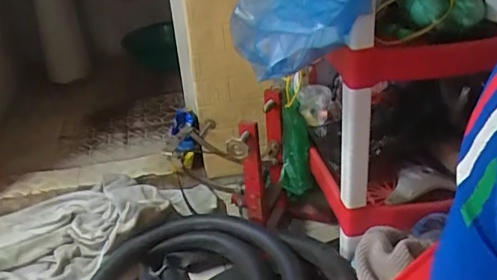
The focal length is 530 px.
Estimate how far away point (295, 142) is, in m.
1.298
